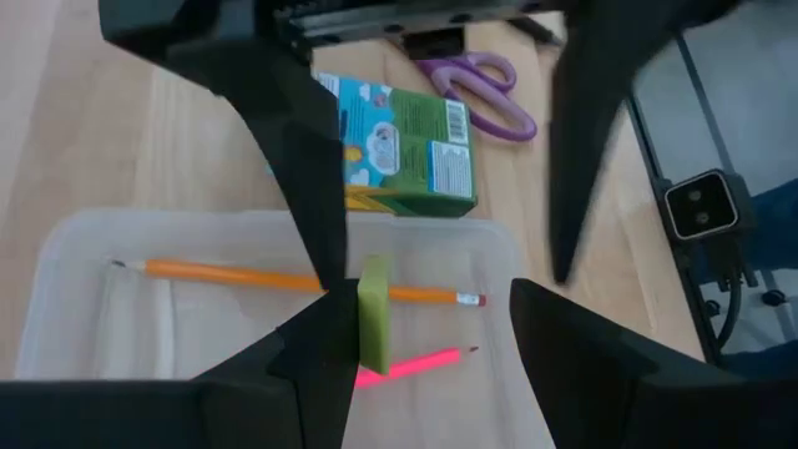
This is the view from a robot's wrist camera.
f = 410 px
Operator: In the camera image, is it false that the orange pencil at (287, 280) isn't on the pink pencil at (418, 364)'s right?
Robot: No.
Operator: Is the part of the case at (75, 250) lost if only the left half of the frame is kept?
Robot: No.
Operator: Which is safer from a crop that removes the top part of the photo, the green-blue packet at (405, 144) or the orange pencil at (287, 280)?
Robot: The orange pencil.
